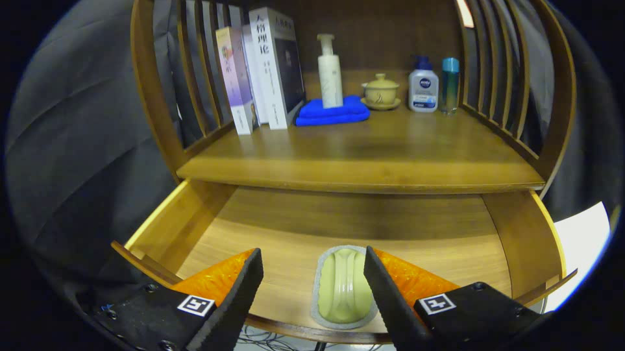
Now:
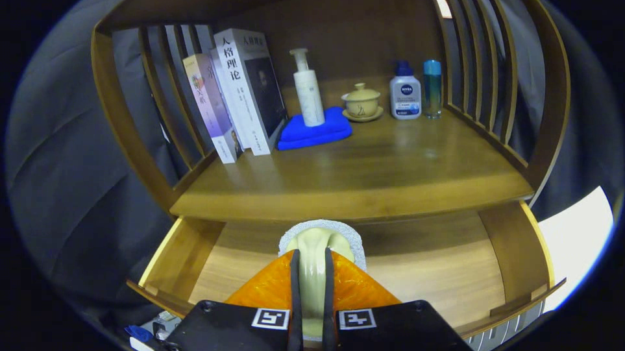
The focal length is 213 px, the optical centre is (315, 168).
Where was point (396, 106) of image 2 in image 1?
[413, 98]
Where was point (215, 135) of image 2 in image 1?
[235, 105]
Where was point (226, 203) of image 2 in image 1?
[237, 167]
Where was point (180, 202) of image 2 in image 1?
[189, 164]
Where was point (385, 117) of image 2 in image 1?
[402, 108]
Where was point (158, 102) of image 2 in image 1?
[184, 68]
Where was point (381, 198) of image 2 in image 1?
[397, 170]
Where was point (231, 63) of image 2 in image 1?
[262, 38]
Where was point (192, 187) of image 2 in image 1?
[204, 152]
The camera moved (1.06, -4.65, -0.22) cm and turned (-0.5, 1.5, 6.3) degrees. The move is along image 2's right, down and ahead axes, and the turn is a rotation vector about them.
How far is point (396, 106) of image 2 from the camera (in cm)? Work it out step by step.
Match in image 1: (413, 98)
Lens distortion: too large to triangulate
Depth: about 38.0 cm
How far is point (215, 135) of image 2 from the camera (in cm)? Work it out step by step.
Match in image 1: (235, 105)
Lens distortion: too large to triangulate
Depth: about 34.0 cm
